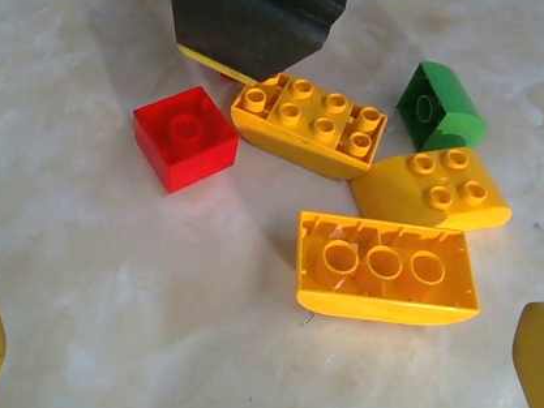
If a cover slid in from the right edge of the image, would the red studded plastic brick near x=188, y=142 be hidden after or before the small green brick near x=440, y=116?
After.
Which side of the frame, right or left, is free of the red studded plastic brick near x=188, y=142?
Right.
